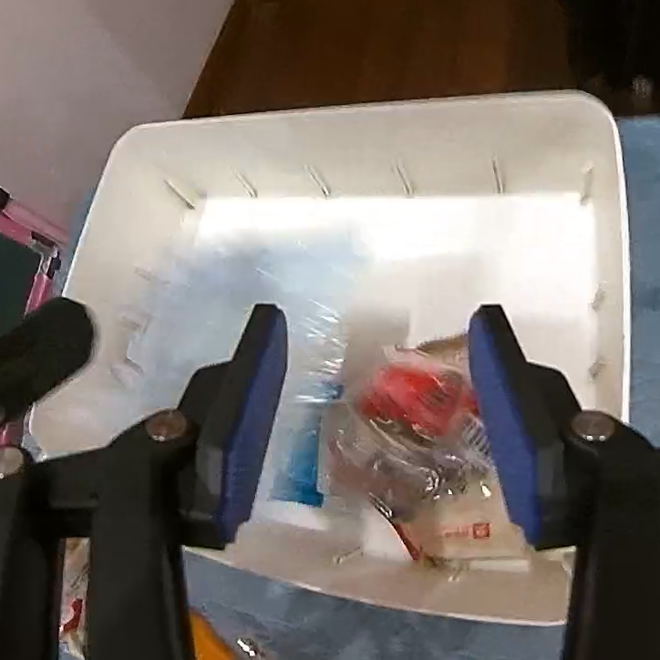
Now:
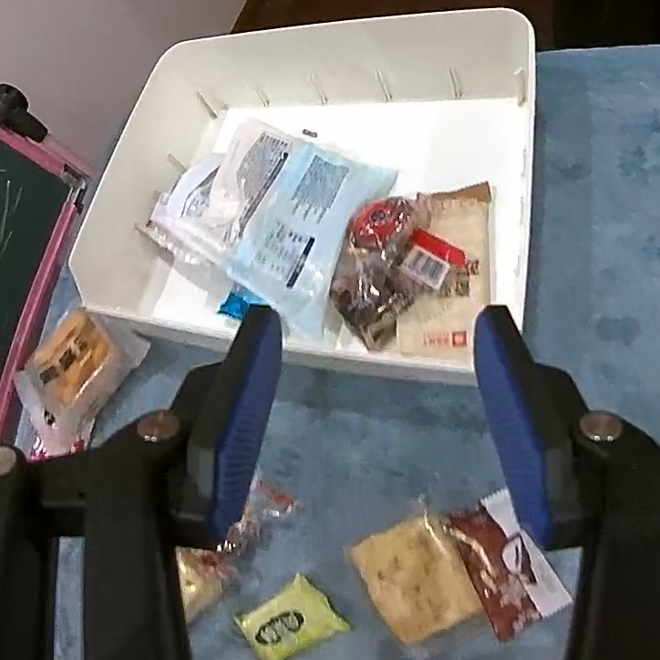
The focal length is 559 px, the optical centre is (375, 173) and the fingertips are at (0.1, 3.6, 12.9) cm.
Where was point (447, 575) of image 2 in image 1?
out of view
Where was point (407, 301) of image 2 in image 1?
[456, 488]
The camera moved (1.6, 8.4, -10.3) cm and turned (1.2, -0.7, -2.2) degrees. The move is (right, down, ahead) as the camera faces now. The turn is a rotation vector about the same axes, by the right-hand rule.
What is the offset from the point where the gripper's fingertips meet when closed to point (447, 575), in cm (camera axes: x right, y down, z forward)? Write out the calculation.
In image 1: out of view, so can't triangulate
Depth by eye ≈ 24.2 cm
Right of the camera ≈ 3.8 cm
Down from the camera ≈ 21.7 cm
Offset = (right, down, depth) - fingertips = (3.8, 21.7, 24.2) - (0.1, 3.6, 12.9) = (3.7, 18.1, 11.3) cm
Between the fingers? no
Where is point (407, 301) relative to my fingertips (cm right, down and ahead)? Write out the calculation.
In image 1: (456, 488)
Lens distortion: too large to triangulate
Depth by eye ≈ 34.8 cm
Right of the camera = (x - centre x) * depth / focal length = (407 - 375) * 34.8 / 559 = 2.0 cm
Down from the camera = (y - centre y) * depth / focal length = (301 - 173) * 34.8 / 559 = 8.0 cm
Offset = (right, down, depth) - fingertips = (2.0, 8.0, 34.8) - (0.1, 3.6, 12.9) = (1.9, 4.4, 21.9) cm
Between the fingers? no
